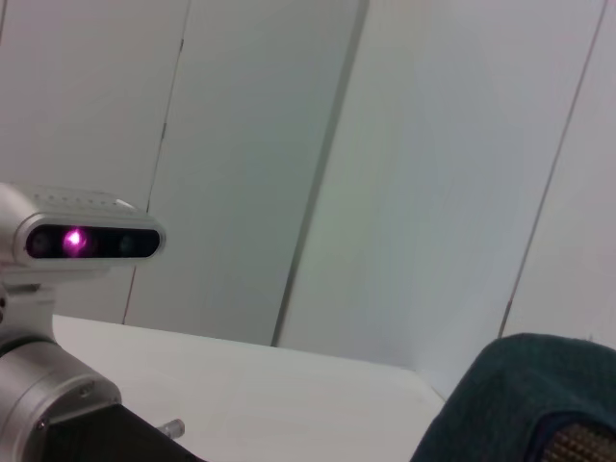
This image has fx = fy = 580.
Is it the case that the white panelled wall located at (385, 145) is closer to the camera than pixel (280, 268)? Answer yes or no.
yes

